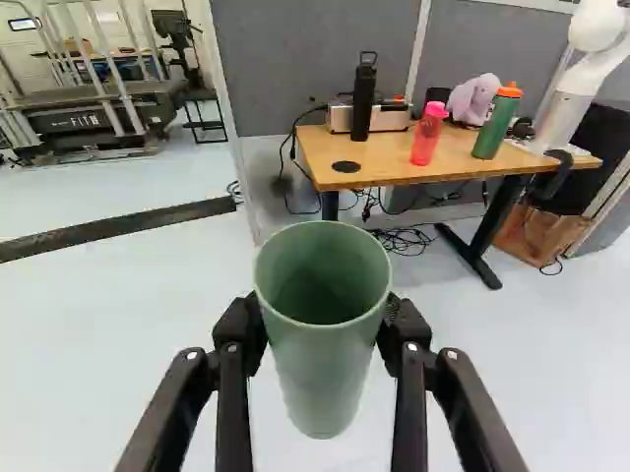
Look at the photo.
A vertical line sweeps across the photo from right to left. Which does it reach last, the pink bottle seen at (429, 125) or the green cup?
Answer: the green cup
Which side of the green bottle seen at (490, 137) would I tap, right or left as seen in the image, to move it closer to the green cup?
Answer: right
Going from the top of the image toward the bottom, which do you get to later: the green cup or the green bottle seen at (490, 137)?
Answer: the green cup
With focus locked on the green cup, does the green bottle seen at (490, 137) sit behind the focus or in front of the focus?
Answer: behind the focus
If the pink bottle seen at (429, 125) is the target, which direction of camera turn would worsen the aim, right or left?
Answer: left
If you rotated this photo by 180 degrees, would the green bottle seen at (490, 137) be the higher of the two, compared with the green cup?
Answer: no
